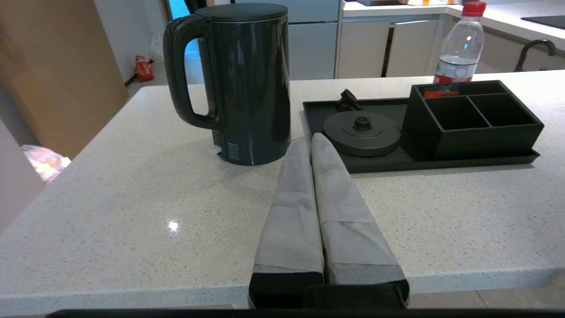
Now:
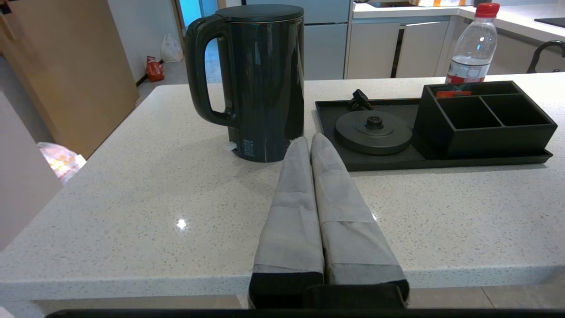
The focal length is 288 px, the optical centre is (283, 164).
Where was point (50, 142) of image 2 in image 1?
[35, 145]
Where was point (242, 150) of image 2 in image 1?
[227, 153]
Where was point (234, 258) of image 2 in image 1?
[217, 267]
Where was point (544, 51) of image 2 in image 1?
[531, 50]
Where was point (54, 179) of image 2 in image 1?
[39, 183]
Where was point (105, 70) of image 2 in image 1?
[92, 70]
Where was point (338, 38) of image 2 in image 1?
[328, 37]
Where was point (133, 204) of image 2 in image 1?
[112, 211]
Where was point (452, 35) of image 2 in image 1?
[441, 33]
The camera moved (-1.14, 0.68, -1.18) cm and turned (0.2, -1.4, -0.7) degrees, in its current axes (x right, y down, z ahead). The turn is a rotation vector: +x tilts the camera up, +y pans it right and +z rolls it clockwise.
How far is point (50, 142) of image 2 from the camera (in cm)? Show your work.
Same point in image 1: (35, 145)
Lens distortion: small
Without the rotation = (35, 145) rotated by (-0.2, 1.4, 0.7) degrees = (47, 143)
Disparity in x = 47 - 50 = -3 px, too small to triangulate
Depth: about 176.1 cm
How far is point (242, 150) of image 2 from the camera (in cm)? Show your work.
Same point in image 1: (227, 153)
Lens distortion: small
Without the rotation = (227, 153) rotated by (-0.2, 1.4, 0.7) degrees = (234, 153)
Disparity in x = 234 - 242 = -8 px, too small to triangulate
Depth: about 48.7 cm
